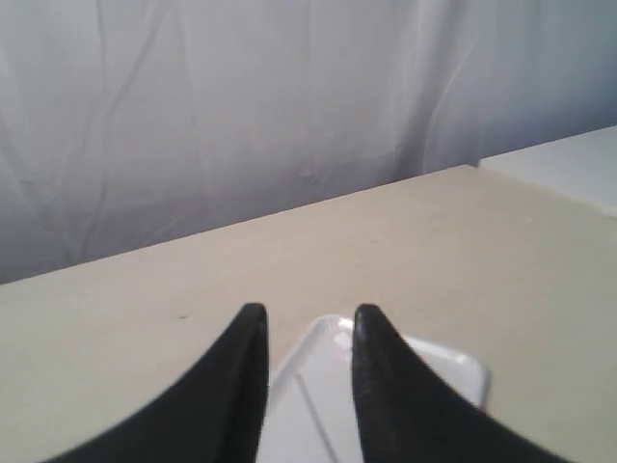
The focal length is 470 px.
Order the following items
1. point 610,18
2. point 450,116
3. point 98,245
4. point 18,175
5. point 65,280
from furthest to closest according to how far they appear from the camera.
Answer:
point 610,18, point 450,116, point 98,245, point 18,175, point 65,280

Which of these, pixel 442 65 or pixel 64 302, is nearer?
pixel 64 302

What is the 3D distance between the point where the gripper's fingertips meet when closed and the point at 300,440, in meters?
0.360

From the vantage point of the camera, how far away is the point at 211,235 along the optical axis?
0.802 metres

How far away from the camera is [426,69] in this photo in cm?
105.5

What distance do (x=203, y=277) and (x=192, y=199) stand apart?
0.869ft

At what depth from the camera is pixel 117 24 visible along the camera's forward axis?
73.4 cm

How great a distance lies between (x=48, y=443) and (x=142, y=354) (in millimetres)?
126

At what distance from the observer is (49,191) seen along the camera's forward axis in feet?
2.575

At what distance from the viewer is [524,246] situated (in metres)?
0.771

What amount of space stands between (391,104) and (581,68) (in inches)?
24.80

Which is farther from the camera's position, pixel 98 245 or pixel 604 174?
pixel 604 174

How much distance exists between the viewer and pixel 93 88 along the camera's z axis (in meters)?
0.755

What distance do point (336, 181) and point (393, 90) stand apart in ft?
0.766

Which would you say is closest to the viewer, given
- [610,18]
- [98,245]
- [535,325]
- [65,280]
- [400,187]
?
[535,325]

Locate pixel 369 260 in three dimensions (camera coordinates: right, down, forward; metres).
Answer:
(0.096, 0.078, 0.727)

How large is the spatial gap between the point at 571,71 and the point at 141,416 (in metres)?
1.472

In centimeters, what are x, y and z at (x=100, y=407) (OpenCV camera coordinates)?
(-20.3, 19.5, 47.3)

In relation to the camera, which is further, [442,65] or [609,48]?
[609,48]

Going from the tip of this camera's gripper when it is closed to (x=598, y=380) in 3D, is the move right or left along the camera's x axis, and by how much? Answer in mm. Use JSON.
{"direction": "right", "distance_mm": 300}

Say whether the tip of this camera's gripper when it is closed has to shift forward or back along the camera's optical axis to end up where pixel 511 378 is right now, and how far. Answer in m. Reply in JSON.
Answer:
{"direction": "forward", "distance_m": 0.381}

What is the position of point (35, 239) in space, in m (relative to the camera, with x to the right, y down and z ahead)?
(-0.454, 0.050, 0.802)

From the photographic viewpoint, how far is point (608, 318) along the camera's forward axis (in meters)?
0.597

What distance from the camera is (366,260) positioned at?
0.727m

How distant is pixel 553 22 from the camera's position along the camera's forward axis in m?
1.175

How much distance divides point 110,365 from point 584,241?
73.3 centimetres

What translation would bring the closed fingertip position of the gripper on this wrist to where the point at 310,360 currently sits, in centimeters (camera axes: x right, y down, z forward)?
(0.3, 13.5, 40.8)
